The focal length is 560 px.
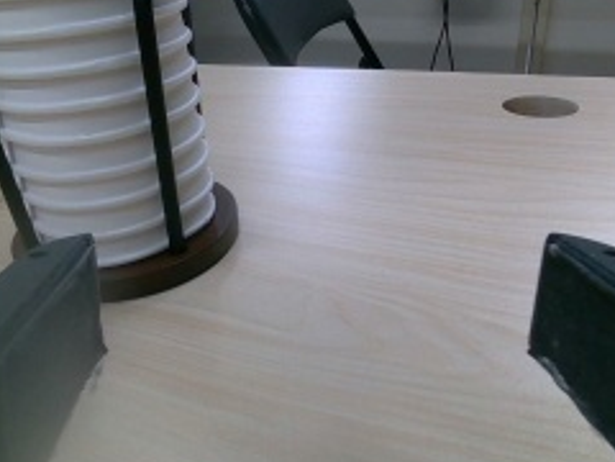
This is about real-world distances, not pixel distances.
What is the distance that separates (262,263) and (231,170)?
0.352ft

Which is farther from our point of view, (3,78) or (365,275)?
(365,275)

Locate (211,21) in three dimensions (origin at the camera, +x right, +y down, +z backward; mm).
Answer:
(-320, -693, -1823)

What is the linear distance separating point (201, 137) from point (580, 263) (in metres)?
0.180

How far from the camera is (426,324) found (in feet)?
0.672

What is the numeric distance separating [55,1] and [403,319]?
16.4 centimetres

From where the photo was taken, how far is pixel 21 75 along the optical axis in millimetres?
187

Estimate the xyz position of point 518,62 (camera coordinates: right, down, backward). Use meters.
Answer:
(0.554, -0.442, -1.502)

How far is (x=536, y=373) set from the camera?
181 mm

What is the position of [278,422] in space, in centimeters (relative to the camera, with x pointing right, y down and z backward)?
(-0.9, 5.8, -16.9)

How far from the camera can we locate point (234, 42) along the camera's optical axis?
1828 millimetres

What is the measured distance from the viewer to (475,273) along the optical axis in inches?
9.09

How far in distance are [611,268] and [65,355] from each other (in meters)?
0.082

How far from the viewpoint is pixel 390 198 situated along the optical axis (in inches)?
11.52

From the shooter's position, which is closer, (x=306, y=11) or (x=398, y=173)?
(x=398, y=173)

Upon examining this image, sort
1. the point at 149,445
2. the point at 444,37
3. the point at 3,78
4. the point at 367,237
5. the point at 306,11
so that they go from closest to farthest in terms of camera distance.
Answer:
the point at 149,445
the point at 3,78
the point at 367,237
the point at 306,11
the point at 444,37

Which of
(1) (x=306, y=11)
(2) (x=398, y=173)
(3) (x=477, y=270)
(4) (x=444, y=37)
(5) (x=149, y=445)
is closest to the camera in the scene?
(5) (x=149, y=445)

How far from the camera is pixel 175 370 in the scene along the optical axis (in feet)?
0.621

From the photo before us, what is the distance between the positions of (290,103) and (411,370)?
0.307 m

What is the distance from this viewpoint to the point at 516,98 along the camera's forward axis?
424 millimetres

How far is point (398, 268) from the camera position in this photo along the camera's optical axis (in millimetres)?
237

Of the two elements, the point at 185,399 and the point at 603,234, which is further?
the point at 603,234

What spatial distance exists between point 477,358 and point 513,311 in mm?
30
